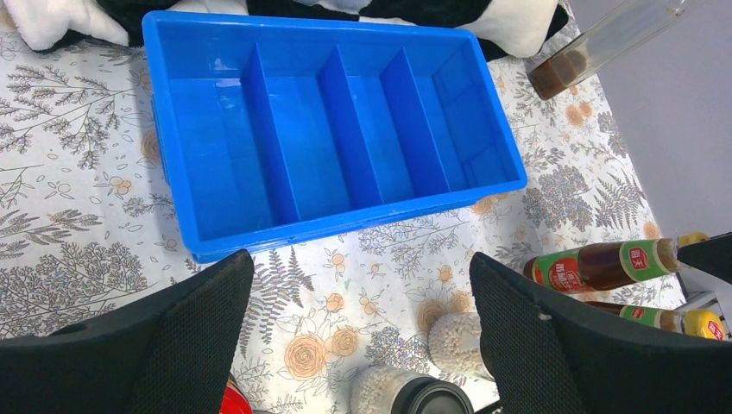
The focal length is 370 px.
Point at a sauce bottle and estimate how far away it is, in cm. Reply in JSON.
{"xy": [603, 266], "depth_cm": 39.0}
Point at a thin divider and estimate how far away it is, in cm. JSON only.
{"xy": [428, 177], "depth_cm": 41.5}
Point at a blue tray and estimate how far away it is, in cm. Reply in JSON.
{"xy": [334, 133], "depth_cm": 41.6}
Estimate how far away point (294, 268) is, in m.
0.365
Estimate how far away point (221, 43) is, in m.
0.331
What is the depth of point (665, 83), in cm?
65.0
